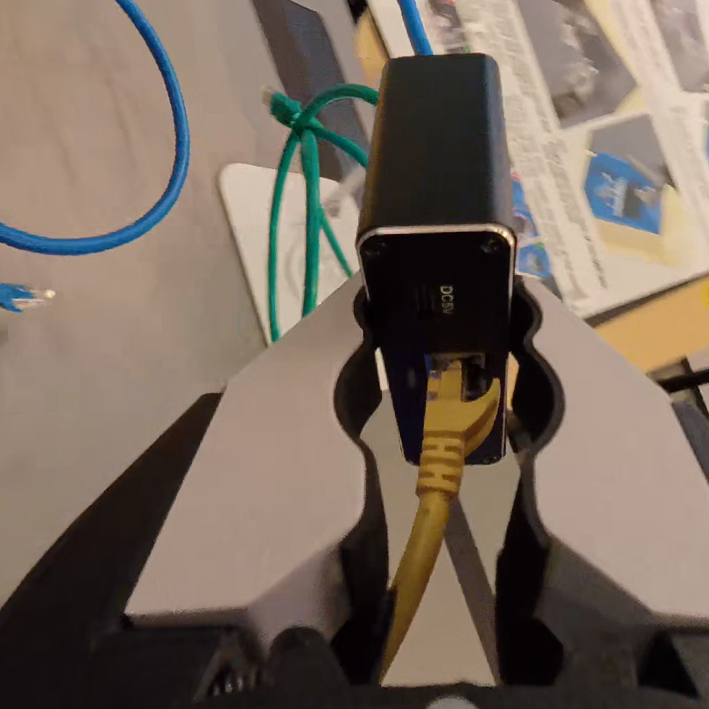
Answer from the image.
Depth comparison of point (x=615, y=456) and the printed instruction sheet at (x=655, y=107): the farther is the printed instruction sheet at (x=655, y=107).
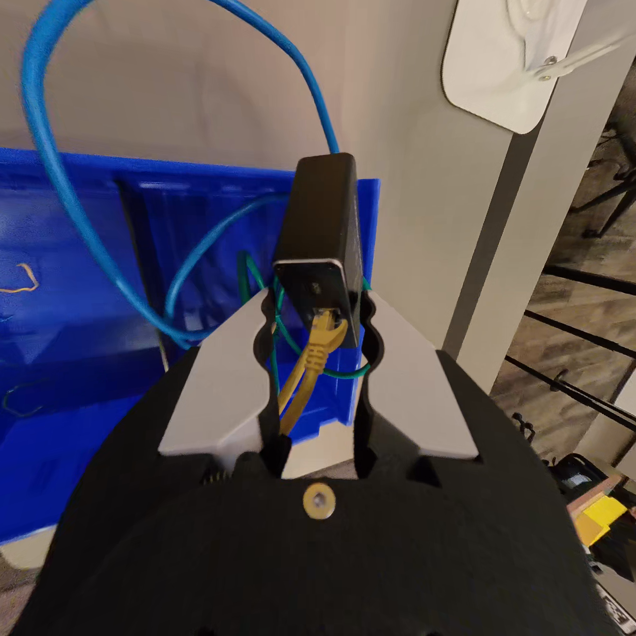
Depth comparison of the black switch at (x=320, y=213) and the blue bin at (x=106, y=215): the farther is the blue bin.
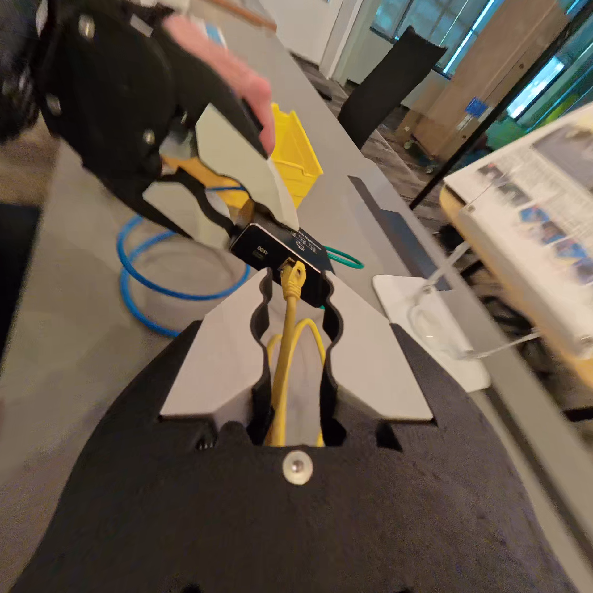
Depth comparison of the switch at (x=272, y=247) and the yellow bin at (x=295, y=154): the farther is the yellow bin.
